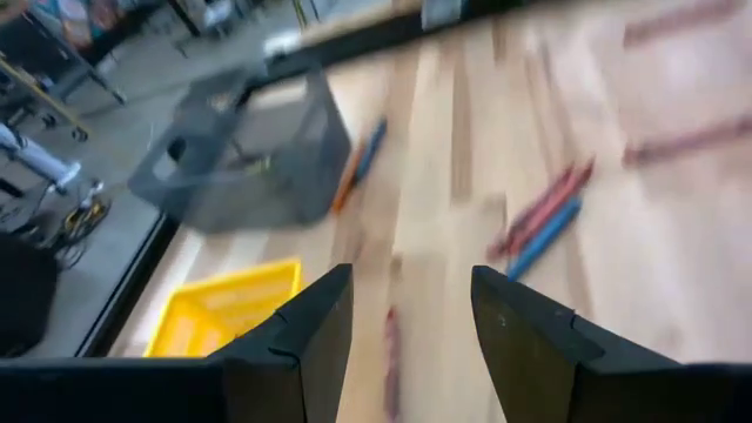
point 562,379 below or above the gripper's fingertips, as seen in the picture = below
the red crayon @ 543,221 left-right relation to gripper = right
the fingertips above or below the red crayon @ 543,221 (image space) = below
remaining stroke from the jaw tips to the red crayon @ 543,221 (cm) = 14.6
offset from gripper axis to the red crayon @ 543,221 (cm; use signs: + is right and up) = (10.1, -3.7)
